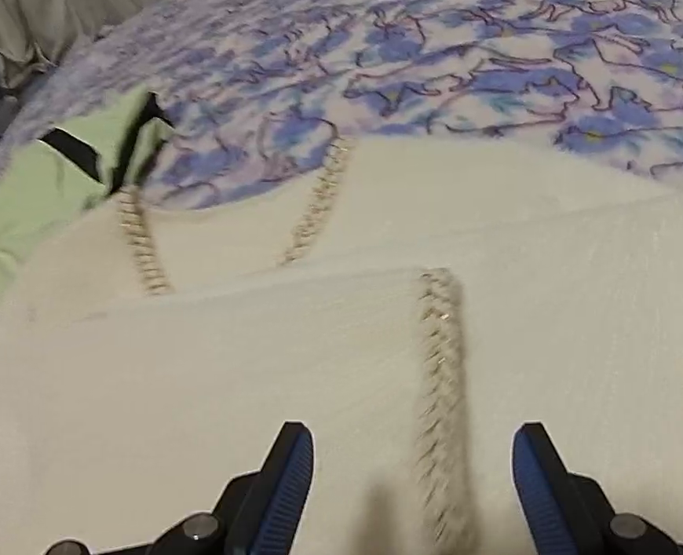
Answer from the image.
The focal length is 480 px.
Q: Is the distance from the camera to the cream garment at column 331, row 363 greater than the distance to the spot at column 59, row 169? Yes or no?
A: no
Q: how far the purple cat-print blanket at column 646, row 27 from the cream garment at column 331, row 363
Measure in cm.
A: 41.9 cm
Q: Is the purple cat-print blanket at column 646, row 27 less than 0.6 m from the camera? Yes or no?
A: yes
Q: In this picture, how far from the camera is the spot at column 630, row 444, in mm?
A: 151 mm
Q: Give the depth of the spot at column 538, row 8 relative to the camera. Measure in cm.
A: 41.0 cm
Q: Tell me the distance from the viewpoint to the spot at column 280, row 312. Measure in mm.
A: 249 mm
